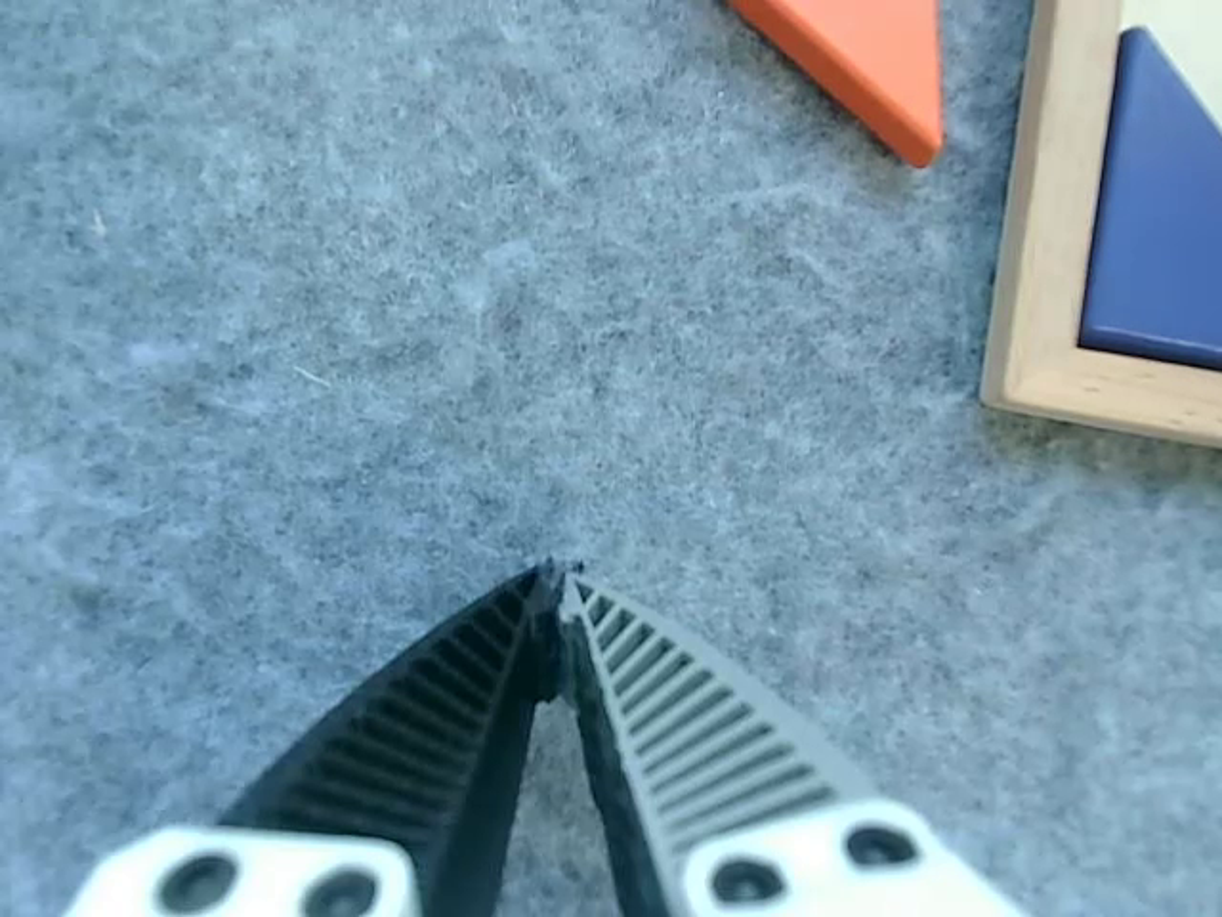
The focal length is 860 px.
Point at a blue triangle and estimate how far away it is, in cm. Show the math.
Location: (1156, 256)
Edges: (1149, 357), (1186, 85)
Apparent size = sqrt((1186 - 1149)^2 + (357 - 85)^2) = 275 px
Real size: about 4.0 cm
Depth = focal length * real size / apparent size = 860 * 4.0 / 275 = 12.5 cm
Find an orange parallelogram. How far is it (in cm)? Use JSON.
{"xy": [867, 48], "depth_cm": 12.4}
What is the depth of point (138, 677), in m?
0.130
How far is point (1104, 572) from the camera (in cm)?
12.9
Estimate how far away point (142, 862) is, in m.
0.070
